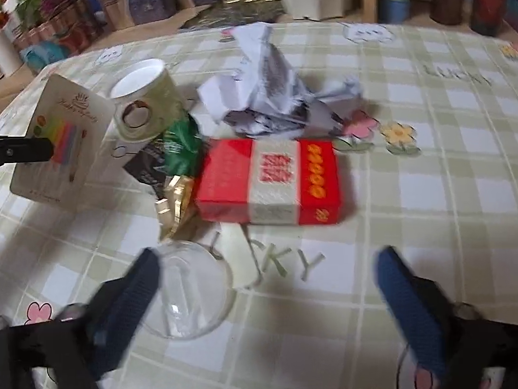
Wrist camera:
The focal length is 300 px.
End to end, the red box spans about nine centimetres.
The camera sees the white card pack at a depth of twenty-one centimetres.
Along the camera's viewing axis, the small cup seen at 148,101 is twenty-six centimetres out.
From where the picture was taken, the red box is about nineteen centimetres away.
